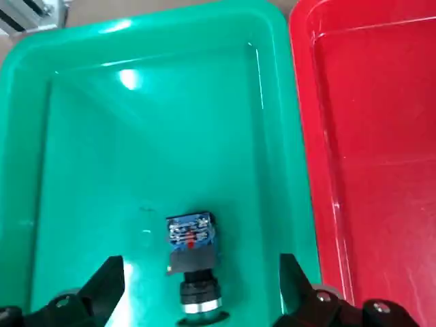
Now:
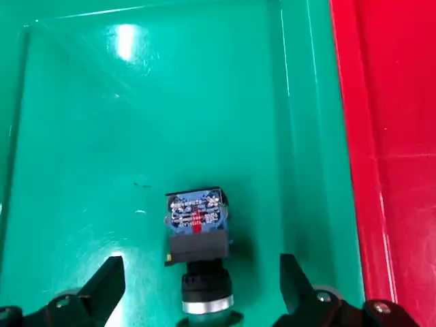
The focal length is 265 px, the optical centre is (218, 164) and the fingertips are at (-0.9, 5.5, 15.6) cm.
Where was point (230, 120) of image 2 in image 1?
[217, 152]
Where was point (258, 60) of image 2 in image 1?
[239, 99]
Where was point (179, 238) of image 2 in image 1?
[176, 253]
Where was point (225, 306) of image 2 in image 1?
[214, 306]
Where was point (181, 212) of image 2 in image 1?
[178, 232]
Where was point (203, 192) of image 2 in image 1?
[195, 215]
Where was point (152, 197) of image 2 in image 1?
[155, 219]
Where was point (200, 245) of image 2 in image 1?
[193, 258]
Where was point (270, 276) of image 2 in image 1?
[252, 282]
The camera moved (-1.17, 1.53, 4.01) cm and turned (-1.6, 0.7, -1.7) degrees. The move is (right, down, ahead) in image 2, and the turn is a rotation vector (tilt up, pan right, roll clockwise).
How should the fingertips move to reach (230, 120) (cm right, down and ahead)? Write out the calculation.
In image 1: (217, 152)
Lens distortion: small
Corrected for the turn = (217, 152) rotated by (1.6, -0.7, 1.7) degrees = (214, 145)
Disparity in y = 145 - 120 = 25 px
Pixels from centre = 145 - 164 = -19 px
Depth = (focal length * move down - pixels from centre * move ahead) / disparity = (265 * 1.53 - (-19) * 4.01) / 25 = (405.45 - (-76.19)) / 25 = 481.64 / 25 = 19.3 cm
Right of the camera = (x - centre x) * depth / focal length = (230 - 218) * 19.3 / 265 = 0.9 cm
Down from the camera = (y - centre y) * depth / focal length = (120 - 164) * 19.3 / 265 = -3.2 cm
Offset = (right, down, depth) - fingertips = (0.9, -3.2, 19.3) - (-0.9, 5.5, 15.6) = (1.8, -8.7, 3.7) cm
Between the fingers? no
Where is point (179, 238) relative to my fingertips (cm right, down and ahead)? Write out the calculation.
In image 1: (176, 253)
Lens distortion: small
Corrected for the turn = (176, 253) rotated by (1.6, -0.7, 1.7) degrees = (171, 244)
Disparity in x = 171 - 179 = -8 px, too small to triangulate
Depth by eye ~ 14.9 cm
Right of the camera = (x - centre x) * depth / focal length = (179 - 218) * 14.9 / 265 = -2.2 cm
Down from the camera = (y - centre y) * depth / focal length = (238 - 164) * 14.9 / 265 = 4.2 cm
Offset = (right, down, depth) - fingertips = (-2.2, 4.2, 14.9) - (-0.9, 5.5, 15.6) = (-1.3, -1.3, -0.7) cm
Between the fingers? maybe
